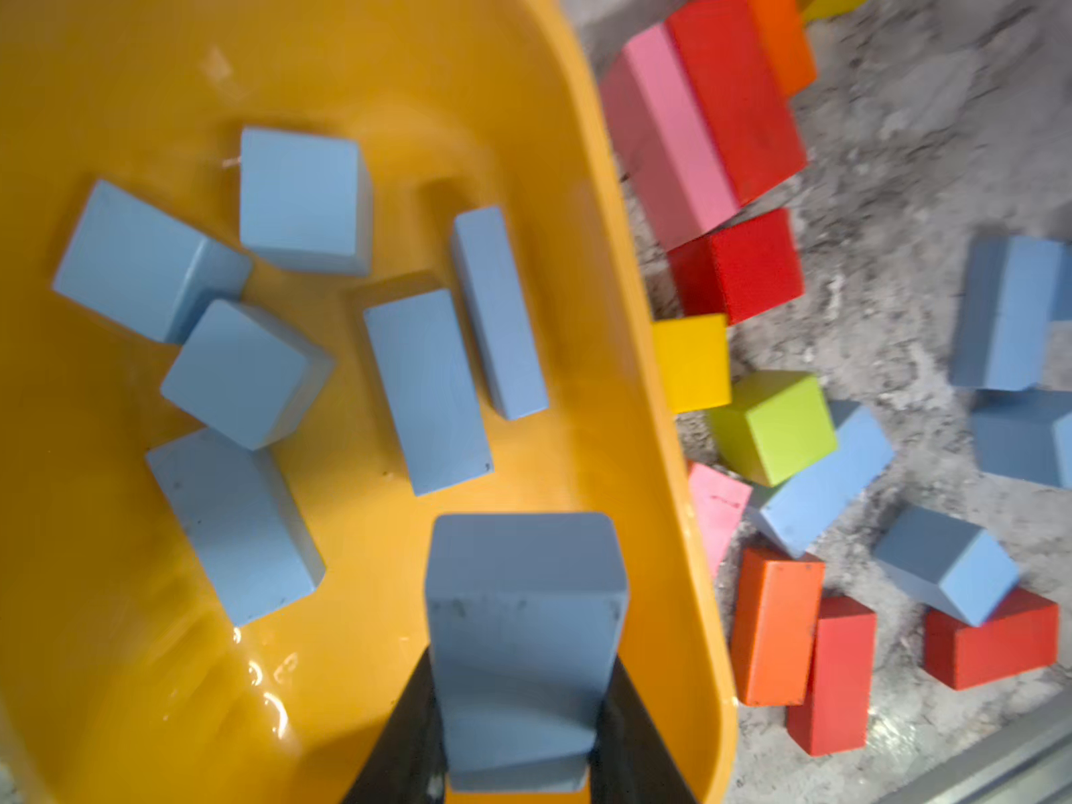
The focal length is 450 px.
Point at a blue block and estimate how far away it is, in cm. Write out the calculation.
Position in the image: (140, 269)
Endpoints: (123, 326), (177, 220)
Size in the image = √((177 - 123)² + (326 - 220)²) = 119 px
Physical size ≈ 2.9 cm
Distance from the camera = focal length · physical size / size in the image = 450 · 2.9 / 119 = 11.0 cm
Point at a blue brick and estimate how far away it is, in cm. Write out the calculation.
Position in the image: (417, 342)
Endpoints: (388, 403), (472, 380)
Size in the image = √((472 - 388)² + (403 - 380)²) = 87 px
Physical size ≈ 2.8 cm
Distance from the camera = focal length · physical size / size in the image = 450 · 2.8 / 87 = 14.5 cm
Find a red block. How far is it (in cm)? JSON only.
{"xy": [827, 721], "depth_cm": 19.3}
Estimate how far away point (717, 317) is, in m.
0.148
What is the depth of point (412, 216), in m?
0.153
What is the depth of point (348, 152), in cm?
12.1
